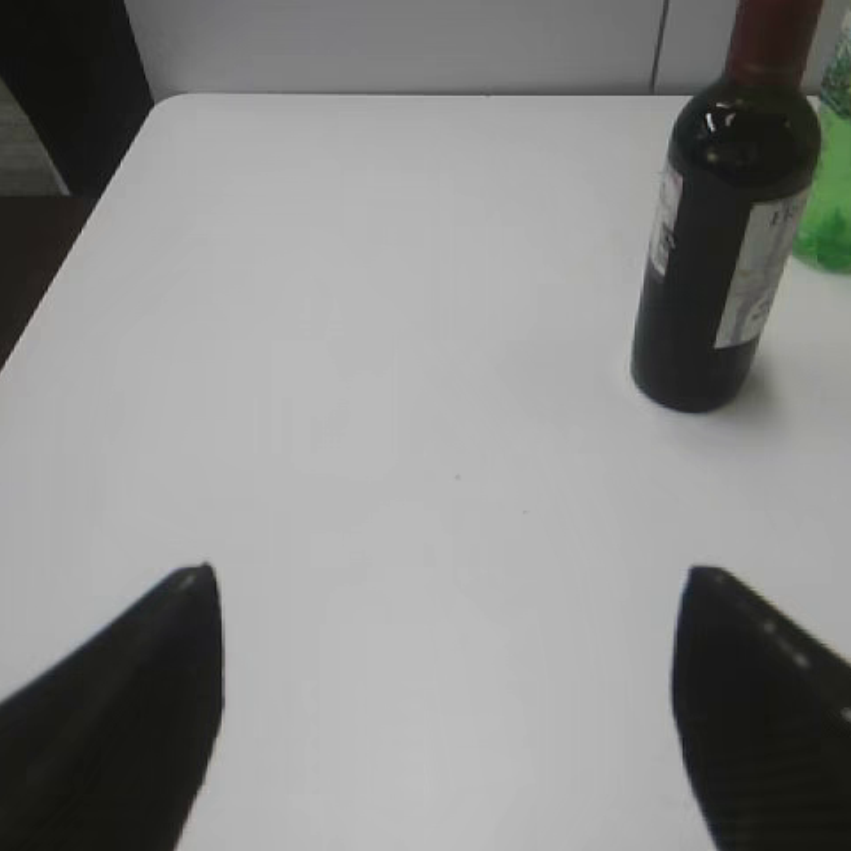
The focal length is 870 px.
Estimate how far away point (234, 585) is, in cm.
37.5
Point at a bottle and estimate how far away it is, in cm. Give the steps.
Position in the image: (745, 146)
Edge pixels: (661, 183), (799, 217)
Size in the image = sqrt((799 - 661)**2 + (217 - 183)**2) = 142 px
True size ~ 5.6 cm
Distance from the camera = focal length * true size / size in the image = 870 * 5.6 / 142 = 34.3 cm
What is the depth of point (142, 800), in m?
0.092
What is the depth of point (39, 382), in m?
0.463
